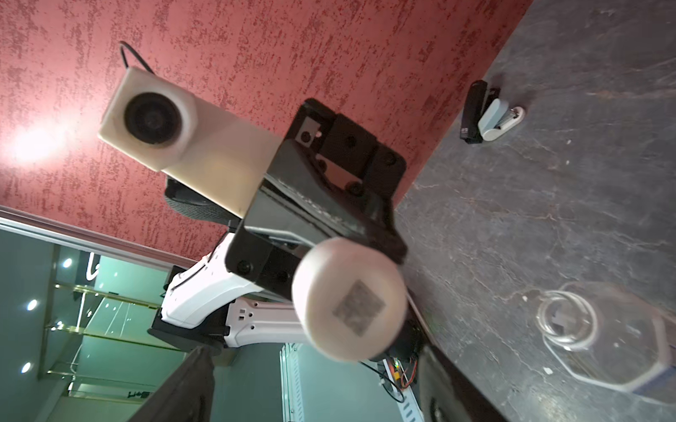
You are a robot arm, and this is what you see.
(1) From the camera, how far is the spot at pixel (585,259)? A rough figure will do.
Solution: 0.37 meters.
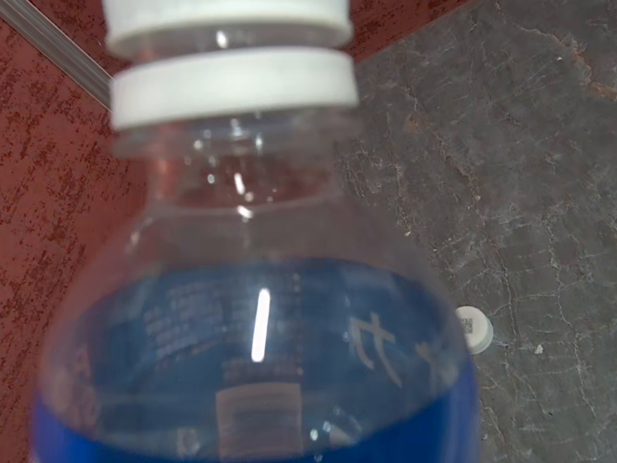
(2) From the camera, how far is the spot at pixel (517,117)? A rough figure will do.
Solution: 0.40 meters.
